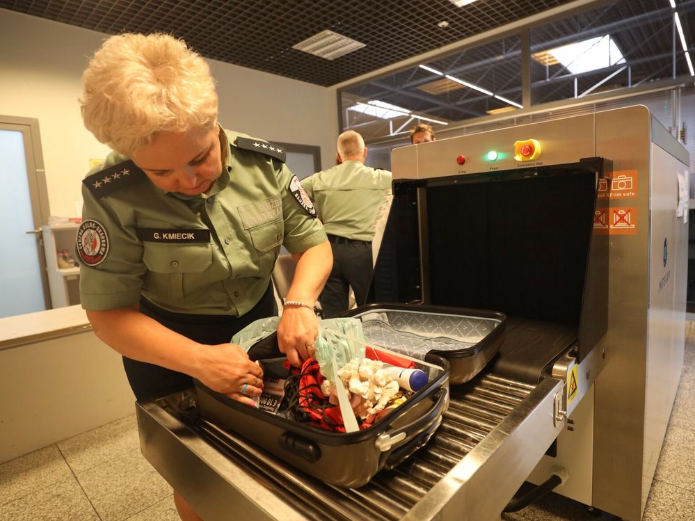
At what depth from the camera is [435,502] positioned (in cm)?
50

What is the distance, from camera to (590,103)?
3.54m

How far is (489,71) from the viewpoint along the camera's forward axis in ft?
14.1

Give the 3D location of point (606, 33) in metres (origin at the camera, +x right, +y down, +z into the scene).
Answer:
(2.23, -1.96, 3.49)

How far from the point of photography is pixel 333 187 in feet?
8.66

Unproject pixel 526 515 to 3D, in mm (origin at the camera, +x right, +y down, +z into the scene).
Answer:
(633, 894, 1466)

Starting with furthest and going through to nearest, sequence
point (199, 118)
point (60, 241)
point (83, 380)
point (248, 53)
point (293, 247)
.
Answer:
point (248, 53) → point (60, 241) → point (83, 380) → point (293, 247) → point (199, 118)

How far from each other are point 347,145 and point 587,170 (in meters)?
1.91

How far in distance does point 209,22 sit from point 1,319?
2.89 m

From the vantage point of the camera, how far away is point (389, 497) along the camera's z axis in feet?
1.83

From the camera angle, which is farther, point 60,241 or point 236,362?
point 60,241

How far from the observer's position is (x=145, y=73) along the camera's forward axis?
0.67 metres

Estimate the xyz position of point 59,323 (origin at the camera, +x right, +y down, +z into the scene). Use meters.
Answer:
(-1.44, 0.31, 2.28)

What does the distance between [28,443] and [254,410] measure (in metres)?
2.14

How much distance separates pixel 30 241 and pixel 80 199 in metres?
0.51

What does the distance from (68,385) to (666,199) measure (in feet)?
8.89

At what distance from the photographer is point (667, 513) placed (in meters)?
1.39

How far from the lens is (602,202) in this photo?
111cm

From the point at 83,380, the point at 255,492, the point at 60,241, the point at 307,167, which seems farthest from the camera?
the point at 307,167

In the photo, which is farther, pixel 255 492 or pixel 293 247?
pixel 293 247

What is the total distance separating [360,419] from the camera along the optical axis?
0.62 m

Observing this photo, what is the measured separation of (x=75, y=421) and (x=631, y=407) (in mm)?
2480
